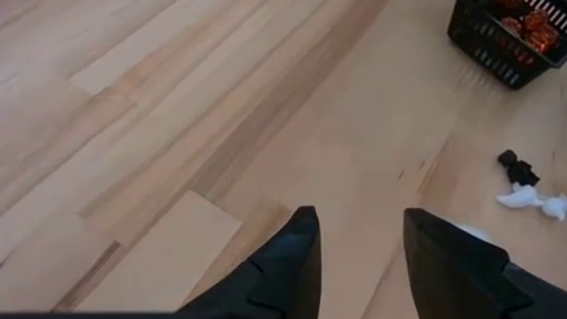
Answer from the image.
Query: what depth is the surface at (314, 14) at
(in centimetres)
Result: About 38.5 centimetres.
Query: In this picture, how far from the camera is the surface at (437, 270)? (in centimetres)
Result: About 8.0 centimetres.
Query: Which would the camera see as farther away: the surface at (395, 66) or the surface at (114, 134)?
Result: The surface at (395, 66).
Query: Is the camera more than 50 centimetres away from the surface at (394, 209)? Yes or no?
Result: No.
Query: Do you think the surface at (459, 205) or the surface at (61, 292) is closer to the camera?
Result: The surface at (61, 292).
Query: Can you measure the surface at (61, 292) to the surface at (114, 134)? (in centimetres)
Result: About 10.4 centimetres.
